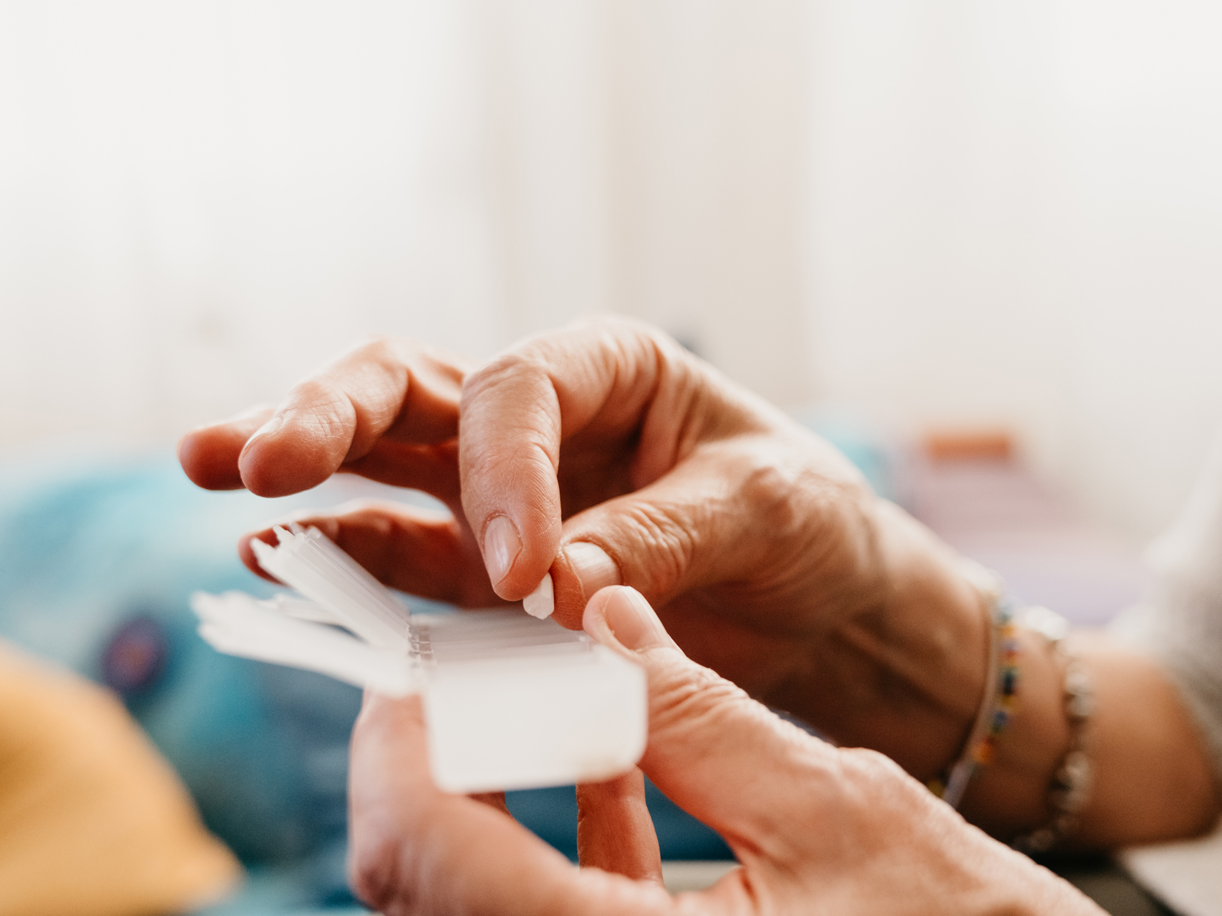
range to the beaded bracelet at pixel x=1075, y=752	29.6 centimetres
